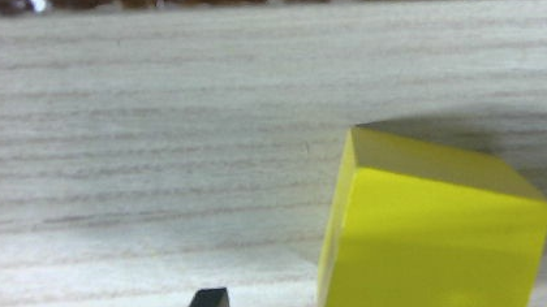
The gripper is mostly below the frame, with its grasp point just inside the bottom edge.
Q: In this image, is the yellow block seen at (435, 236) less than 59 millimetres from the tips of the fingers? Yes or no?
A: yes
